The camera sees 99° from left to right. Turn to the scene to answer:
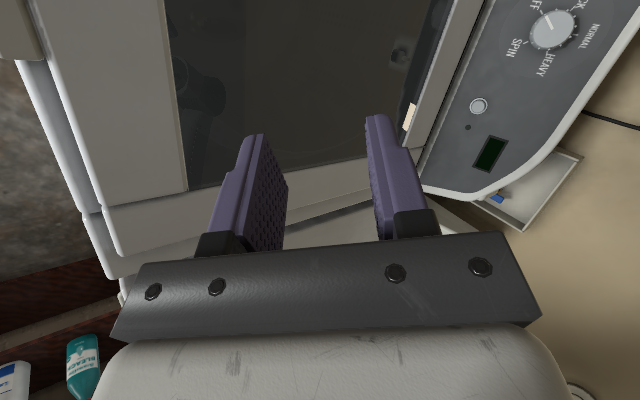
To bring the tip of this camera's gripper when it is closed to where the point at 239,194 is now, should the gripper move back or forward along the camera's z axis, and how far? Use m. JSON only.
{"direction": "back", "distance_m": 0.034}

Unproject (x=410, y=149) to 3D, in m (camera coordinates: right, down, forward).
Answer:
(0.175, -0.098, 0.531)

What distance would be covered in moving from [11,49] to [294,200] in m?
0.30

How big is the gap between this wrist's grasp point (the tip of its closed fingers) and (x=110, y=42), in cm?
19.7

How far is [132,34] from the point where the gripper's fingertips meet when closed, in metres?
0.19

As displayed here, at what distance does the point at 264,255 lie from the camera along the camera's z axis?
0.07 metres

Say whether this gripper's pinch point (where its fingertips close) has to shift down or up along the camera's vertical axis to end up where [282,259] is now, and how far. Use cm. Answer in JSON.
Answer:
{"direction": "down", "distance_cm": 3.5}

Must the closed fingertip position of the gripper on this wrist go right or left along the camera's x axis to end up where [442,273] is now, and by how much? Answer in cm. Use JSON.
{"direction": "right", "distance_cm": 2.6}

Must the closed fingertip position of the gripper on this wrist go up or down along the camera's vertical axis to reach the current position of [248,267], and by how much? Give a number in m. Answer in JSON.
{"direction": "down", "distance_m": 0.037}

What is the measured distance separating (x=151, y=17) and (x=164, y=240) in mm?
225

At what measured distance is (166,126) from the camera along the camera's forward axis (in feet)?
0.84

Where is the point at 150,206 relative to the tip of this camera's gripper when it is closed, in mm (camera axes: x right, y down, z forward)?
(-180, 27, 159)

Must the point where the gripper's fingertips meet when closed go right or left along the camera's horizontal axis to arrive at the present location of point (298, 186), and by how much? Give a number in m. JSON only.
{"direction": "left", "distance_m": 0.033}

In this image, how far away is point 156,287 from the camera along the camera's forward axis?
71mm

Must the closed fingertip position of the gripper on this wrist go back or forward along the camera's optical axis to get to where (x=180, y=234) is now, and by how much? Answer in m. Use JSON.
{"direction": "forward", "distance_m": 0.200}

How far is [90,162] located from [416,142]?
0.48m

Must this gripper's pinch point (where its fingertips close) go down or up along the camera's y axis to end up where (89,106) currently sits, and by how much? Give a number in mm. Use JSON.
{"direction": "up", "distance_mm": 53}

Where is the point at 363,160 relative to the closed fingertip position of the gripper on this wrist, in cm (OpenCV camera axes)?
(7.2, -4.6, 33.1)

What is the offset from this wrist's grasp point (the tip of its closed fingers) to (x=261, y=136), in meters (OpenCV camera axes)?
(-0.026, -0.007, -0.013)

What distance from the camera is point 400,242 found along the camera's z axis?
6.6 cm
